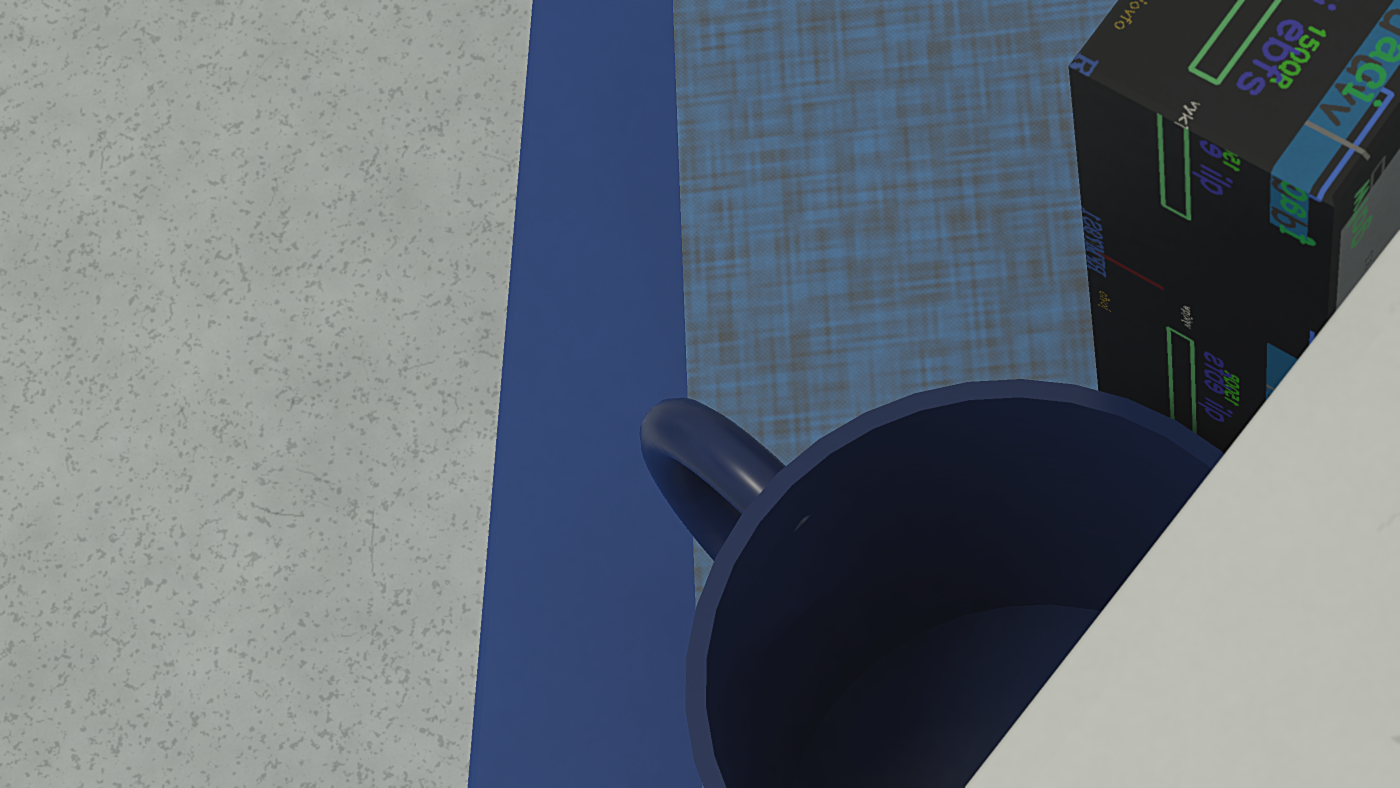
1. Given point 1295,291 and the mug at pixel 906,572, return the one farther from the camera.
the mug at pixel 906,572
2. Is point 109,504 nearer the camera than point 874,134, or is it the reverse?
point 874,134
3. quick q: point 959,721 under 100 cm from the cam? (yes/no)
yes
4. Is point 892,283 in front of point 862,447, as seen from the camera? (yes/no)
no
5. Tell me if point 974,682 is nearer to the camera than 120 cm. (yes/no)
yes
